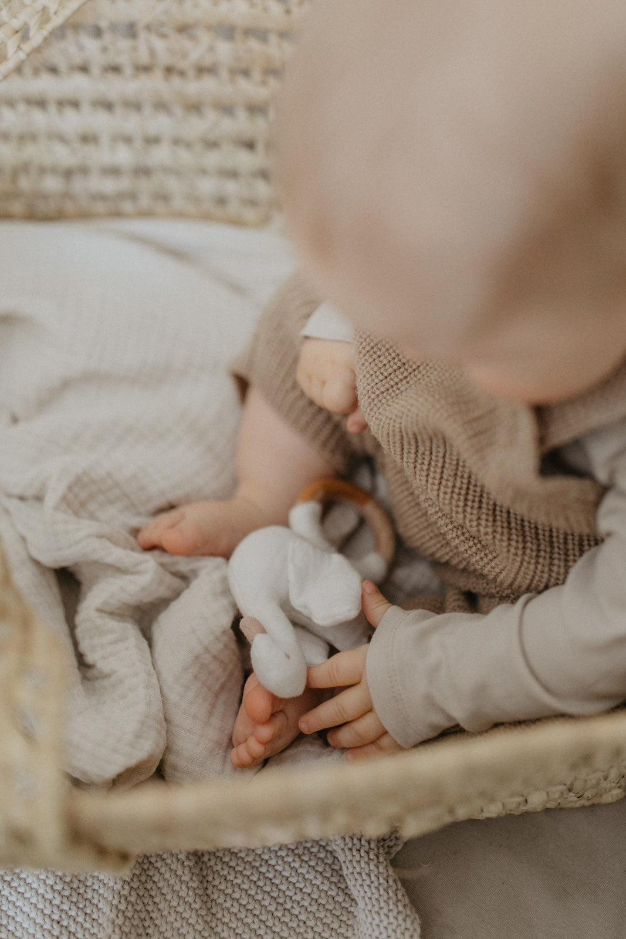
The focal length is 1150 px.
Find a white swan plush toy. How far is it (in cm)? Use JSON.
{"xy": [305, 588], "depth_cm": 60.7}
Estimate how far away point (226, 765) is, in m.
0.590
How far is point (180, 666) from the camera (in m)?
0.596
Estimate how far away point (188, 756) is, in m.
0.584
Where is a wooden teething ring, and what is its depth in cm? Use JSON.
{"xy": [361, 502], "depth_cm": 68.9}
